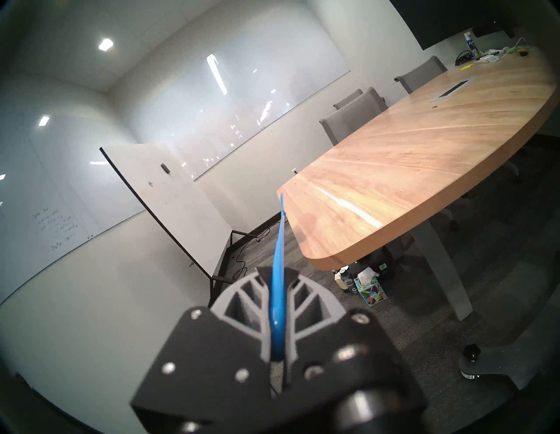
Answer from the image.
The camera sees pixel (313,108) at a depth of 283.8 cm.
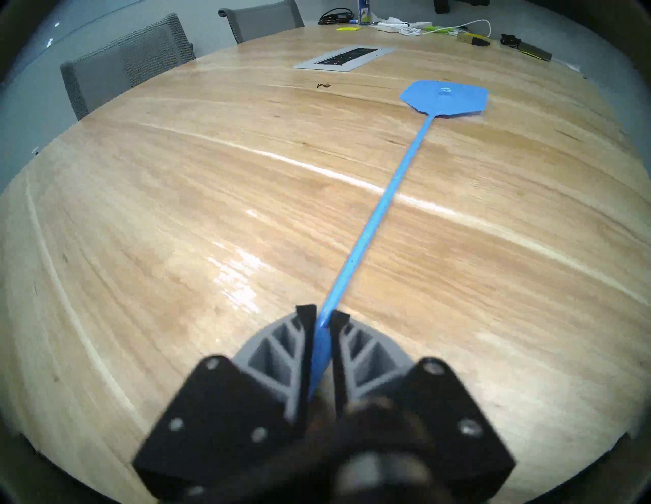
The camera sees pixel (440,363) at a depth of 7.7 cm.
